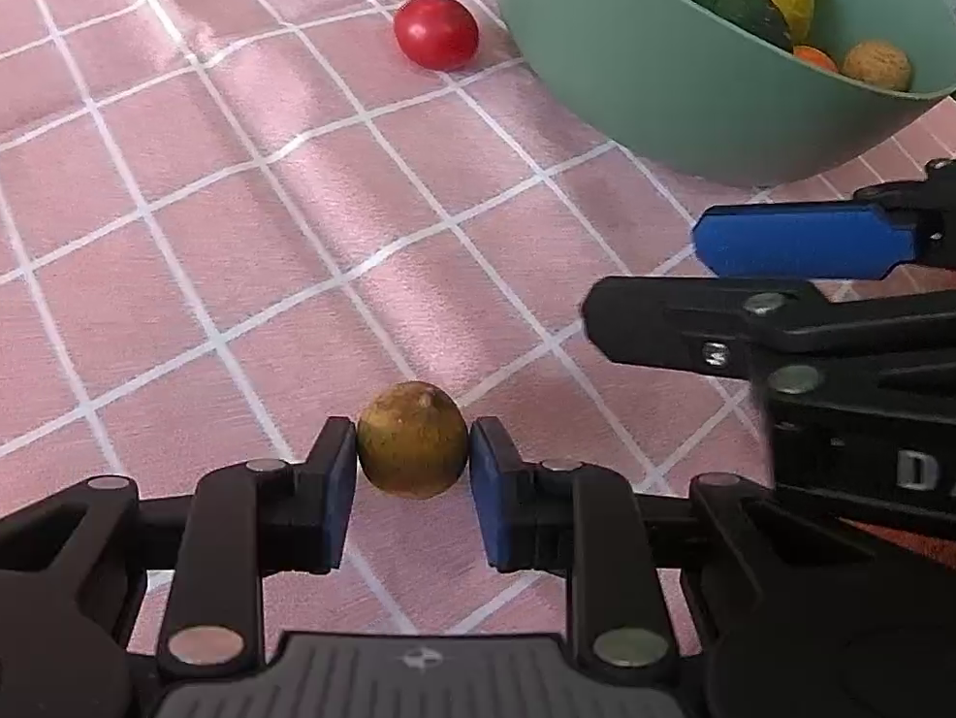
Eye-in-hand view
### Estimate the camera's range to the small brown round fruit at (409, 430).
roughly 0.14m

### The pink checked cloth at (48, 149) and the tomato at (436, 32): which is further from the camera?
the tomato

### gripper aperture needed for the tomato at (436, 32)?
roughly 0.03m

